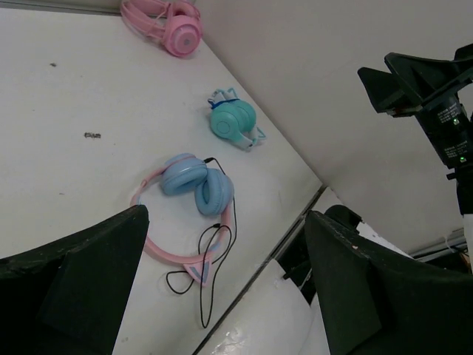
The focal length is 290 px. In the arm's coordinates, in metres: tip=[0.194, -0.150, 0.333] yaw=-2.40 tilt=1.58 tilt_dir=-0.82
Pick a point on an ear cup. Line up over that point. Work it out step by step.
Ear cup: at (214, 194)
Where the gripper would land: (81, 333)
Gap right in the image ≈ 0.136 m
Gap up in the image ≈ 0.236 m
Image right, in the arm's axes = (cos(yaw), sin(yaw)) = (cos(-2.40), sin(-2.40)) = (-0.737, -0.675)
Image up, in the arm's axes = (-sin(yaw), cos(yaw)) = (0.675, -0.737)
Move = gap right * image right + gap up * image up = 0.136 * (-0.737, -0.675) + 0.236 * (0.675, -0.737) = (0.059, -0.266) m
New position = tip + move = (0.194, -0.150) + (0.059, -0.266) = (0.253, -0.416) m
Distance to move = sqrt(0.059^2 + (-0.266)^2) = 0.272 m
Already lined up (within 0.02 m)? 0.272 >= 0.02, so no
